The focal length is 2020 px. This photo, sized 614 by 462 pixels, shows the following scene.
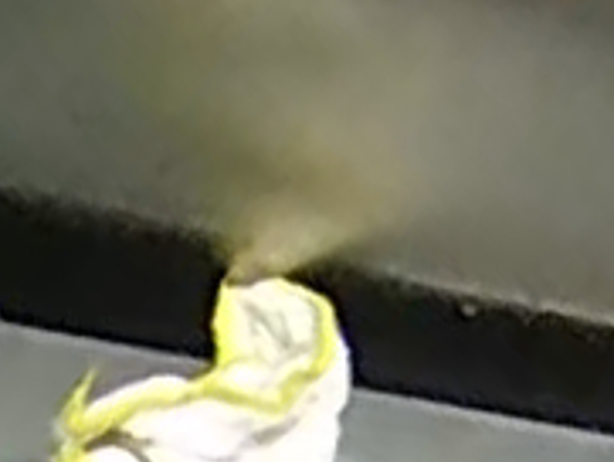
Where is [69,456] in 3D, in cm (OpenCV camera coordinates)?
(-7.3, 7.0, 62.5)

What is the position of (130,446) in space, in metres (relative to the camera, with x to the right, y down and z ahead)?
(-0.055, 0.067, 0.630)

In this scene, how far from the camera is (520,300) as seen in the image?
726mm

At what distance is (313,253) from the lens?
2.346 feet

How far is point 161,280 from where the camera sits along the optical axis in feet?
2.354

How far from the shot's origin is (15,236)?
0.724 metres

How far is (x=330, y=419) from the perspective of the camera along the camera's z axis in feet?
2.177

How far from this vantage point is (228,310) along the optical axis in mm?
716

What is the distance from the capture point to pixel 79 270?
724 millimetres

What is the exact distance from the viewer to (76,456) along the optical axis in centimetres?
62.4

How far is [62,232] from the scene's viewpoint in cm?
72.3
